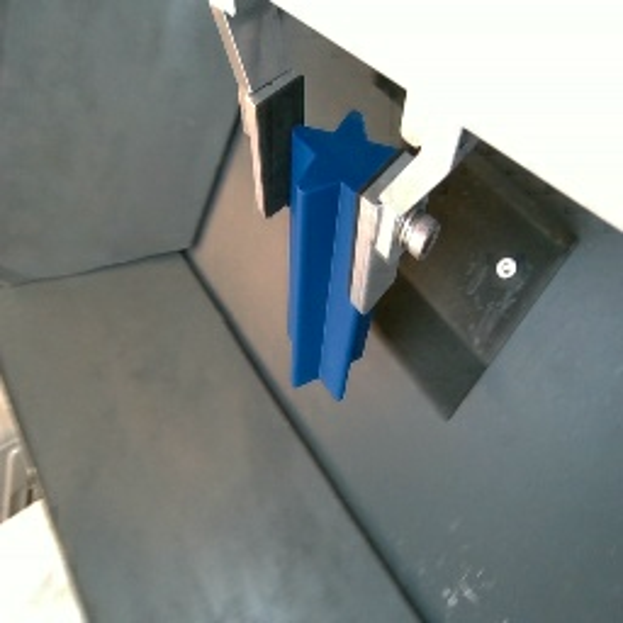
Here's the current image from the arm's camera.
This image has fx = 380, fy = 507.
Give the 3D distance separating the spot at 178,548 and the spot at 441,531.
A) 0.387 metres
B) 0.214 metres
B) 0.214 metres
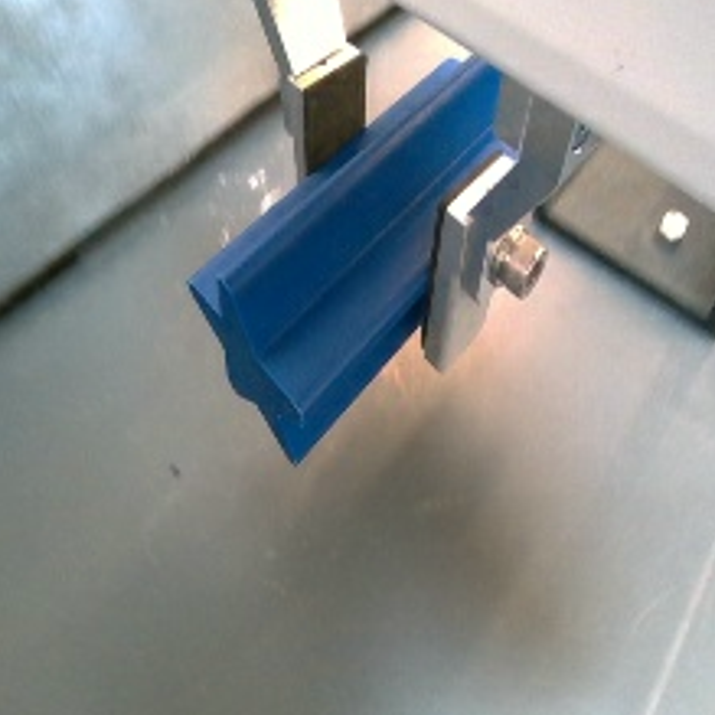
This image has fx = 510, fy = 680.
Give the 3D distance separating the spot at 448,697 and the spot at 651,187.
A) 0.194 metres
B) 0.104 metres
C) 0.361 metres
A) 0.194 metres
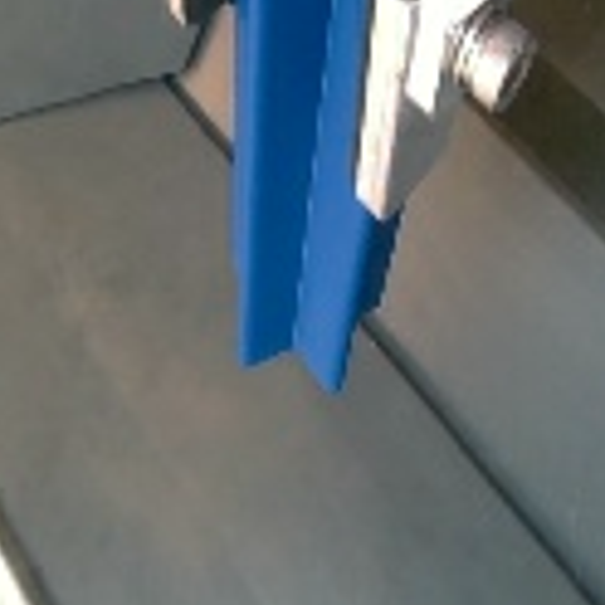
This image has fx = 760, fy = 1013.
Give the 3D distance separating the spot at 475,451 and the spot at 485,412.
0.018 metres.
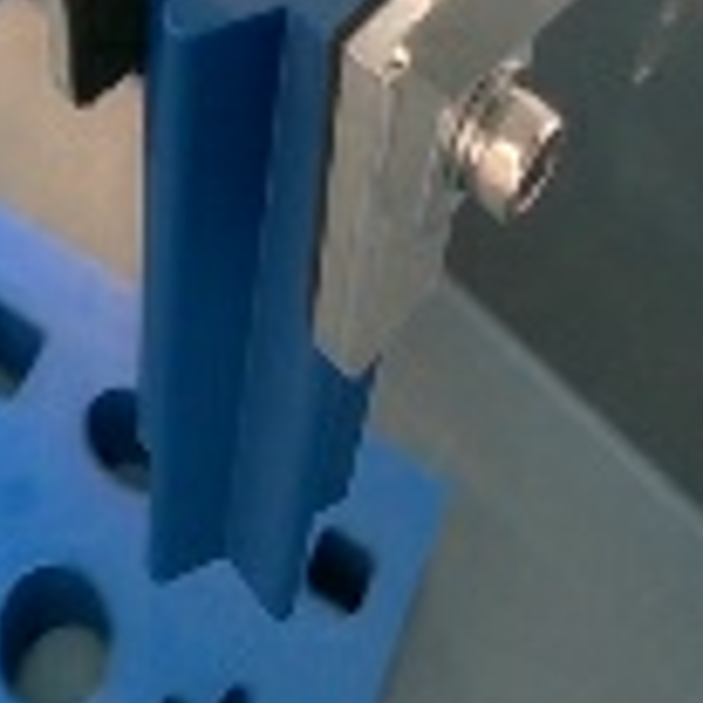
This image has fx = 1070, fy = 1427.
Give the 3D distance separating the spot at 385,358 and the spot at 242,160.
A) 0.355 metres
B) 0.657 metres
A) 0.355 metres
